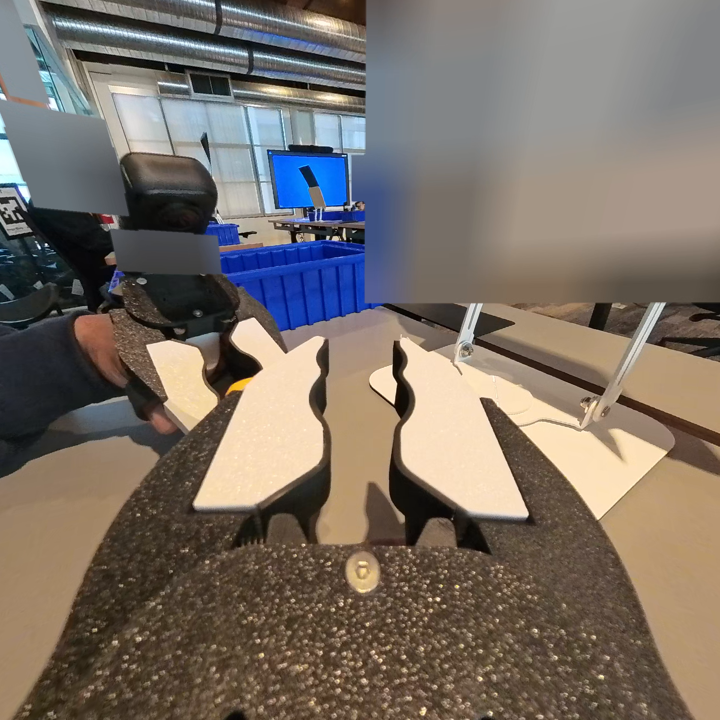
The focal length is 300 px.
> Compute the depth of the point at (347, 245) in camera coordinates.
about 0.654 m
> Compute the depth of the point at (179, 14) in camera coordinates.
about 3.220 m
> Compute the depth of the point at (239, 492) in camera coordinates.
about 0.065 m
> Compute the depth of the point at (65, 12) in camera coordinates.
about 3.192 m
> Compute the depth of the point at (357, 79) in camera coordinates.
about 4.845 m
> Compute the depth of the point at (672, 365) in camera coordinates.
about 0.338 m
